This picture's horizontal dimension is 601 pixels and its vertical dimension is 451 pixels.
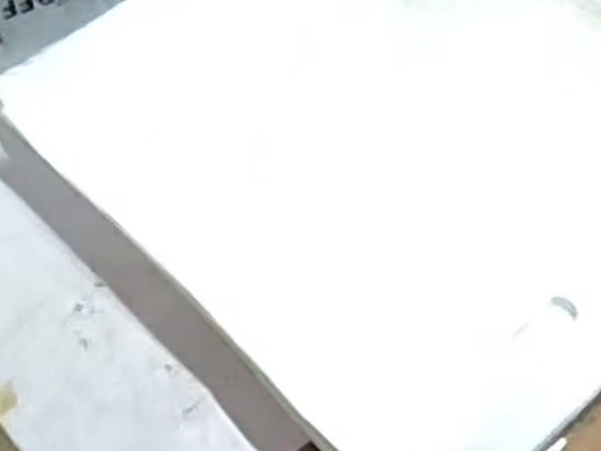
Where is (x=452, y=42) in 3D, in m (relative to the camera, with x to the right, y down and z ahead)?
(0.151, -0.186, 1.019)

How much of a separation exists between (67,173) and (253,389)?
0.826 ft

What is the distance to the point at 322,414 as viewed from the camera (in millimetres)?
719

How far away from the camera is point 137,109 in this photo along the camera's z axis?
3.071ft

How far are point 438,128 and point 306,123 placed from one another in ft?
0.399

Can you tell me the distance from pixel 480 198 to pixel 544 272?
0.085m

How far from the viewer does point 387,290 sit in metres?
0.790

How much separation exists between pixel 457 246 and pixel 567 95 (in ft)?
0.778

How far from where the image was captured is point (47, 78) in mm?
932

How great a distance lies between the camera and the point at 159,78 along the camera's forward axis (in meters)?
0.980

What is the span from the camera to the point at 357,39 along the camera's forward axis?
1.035m

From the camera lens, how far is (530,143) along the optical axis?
906mm

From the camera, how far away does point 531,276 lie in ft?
2.611

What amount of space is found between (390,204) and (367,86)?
20.1cm

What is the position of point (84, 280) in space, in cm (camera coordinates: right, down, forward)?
(-17.7, 4.6, 79.7)

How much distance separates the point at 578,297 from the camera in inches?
30.92

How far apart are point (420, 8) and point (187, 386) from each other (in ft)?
1.651

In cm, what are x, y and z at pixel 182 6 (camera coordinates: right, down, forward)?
(-12.5, -23.3, 103.1)
